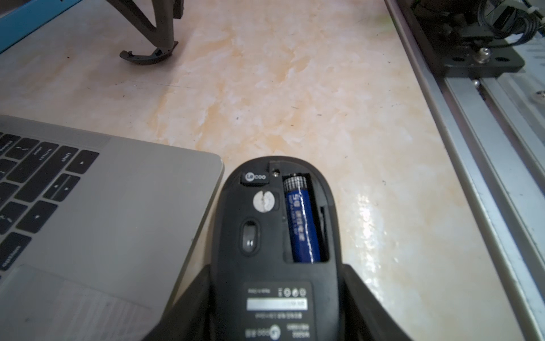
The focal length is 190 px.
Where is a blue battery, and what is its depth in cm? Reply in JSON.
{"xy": [301, 225], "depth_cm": 8.4}
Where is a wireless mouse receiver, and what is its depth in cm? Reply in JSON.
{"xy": [256, 178], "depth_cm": 9.5}
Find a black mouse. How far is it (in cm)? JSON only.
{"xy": [274, 225], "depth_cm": 8.4}
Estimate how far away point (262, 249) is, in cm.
7.9
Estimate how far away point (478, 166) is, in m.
0.13
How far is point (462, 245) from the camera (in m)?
0.10
